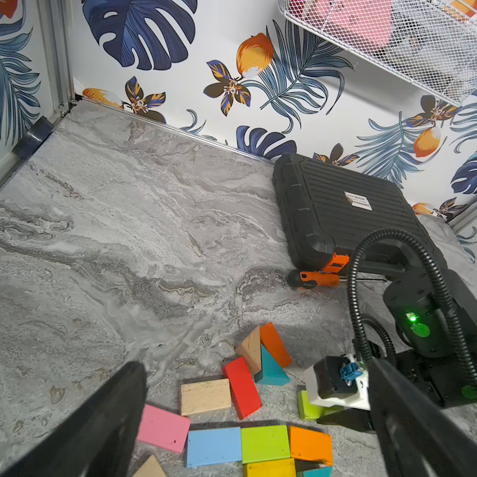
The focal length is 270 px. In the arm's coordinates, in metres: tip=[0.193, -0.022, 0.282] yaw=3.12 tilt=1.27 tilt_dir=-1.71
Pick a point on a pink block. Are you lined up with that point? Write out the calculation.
Pink block: at (164, 428)
Where the gripper would land, going straight down: (159, 461)
Error right in the picture: about -0.003 m
Error up in the picture: about 0.025 m
Picture right, in the arm's axes = (cos(yaw), sin(yaw)) = (cos(3.12), sin(3.12)) = (-1.000, 0.022)
Picture up, in the arm's axes = (-sin(yaw), cos(yaw)) = (-0.022, -1.000)
Move = error right * picture right + error up * picture up = -0.003 * (-1.000, 0.022) + 0.025 * (-0.022, -1.000) = (0.002, -0.025) m
New position = tip + move = (0.193, -0.022) + (0.002, -0.025) = (0.195, -0.047) m
Length of the move = sqrt(0.002^2 + (-0.025)^2) = 0.025 m
Lined up (within 0.02 m)? 0.025 >= 0.02, so no
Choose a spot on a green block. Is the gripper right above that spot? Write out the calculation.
Green block: at (265, 441)
Where the gripper would land, going straight down: (159, 461)
Error right in the picture: about 0.115 m
Error up in the picture: about 0.020 m
Picture right, in the arm's axes = (cos(yaw), sin(yaw)) = (cos(3.12), sin(3.12)) = (-1.000, 0.022)
Picture up, in the arm's axes = (-sin(yaw), cos(yaw)) = (-0.022, -1.000)
Move = error right * picture right + error up * picture up = 0.115 * (-1.000, 0.022) + 0.020 * (-0.022, -1.000) = (-0.115, -0.017) m
New position = tip + move = (0.193, -0.022) + (-0.115, -0.017) = (0.078, -0.039) m
Length of the move = sqrt((-0.115)^2 + (-0.017)^2) = 0.116 m
Lined up (within 0.02 m)? 0.116 >= 0.02, so no
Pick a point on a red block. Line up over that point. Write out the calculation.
Red block: at (246, 400)
Where the gripper would land, going straight down: (159, 461)
Error right in the picture: about 0.090 m
Error up in the picture: about 0.058 m
Picture right, in the arm's axes = (cos(yaw), sin(yaw)) = (cos(3.12), sin(3.12)) = (-1.000, 0.022)
Picture up, in the arm's axes = (-sin(yaw), cos(yaw)) = (-0.022, -1.000)
Move = error right * picture right + error up * picture up = 0.090 * (-1.000, 0.022) + 0.058 * (-0.022, -1.000) = (-0.091, -0.056) m
New position = tip + move = (0.193, -0.022) + (-0.091, -0.056) = (0.102, -0.078) m
Length of the move = sqrt((-0.091)^2 + (-0.056)^2) = 0.107 m
Lined up already (within 0.02 m)? 0.107 >= 0.02, so no
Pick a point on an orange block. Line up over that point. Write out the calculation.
Orange block: at (270, 338)
Where the gripper would land, going straight down: (159, 461)
Error right in the picture: about 0.124 m
Error up in the picture: about 0.136 m
Picture right, in the arm's axes = (cos(yaw), sin(yaw)) = (cos(3.12), sin(3.12)) = (-1.000, 0.022)
Picture up, in the arm's axes = (-sin(yaw), cos(yaw)) = (-0.022, -1.000)
Move = error right * picture right + error up * picture up = 0.124 * (-1.000, 0.022) + 0.136 * (-0.022, -1.000) = (-0.127, -0.133) m
New position = tip + move = (0.193, -0.022) + (-0.127, -0.133) = (0.066, -0.155) m
Length of the move = sqrt((-0.127)^2 + (-0.133)^2) = 0.184 m
Lined up already (within 0.02 m)? 0.184 >= 0.02, so no
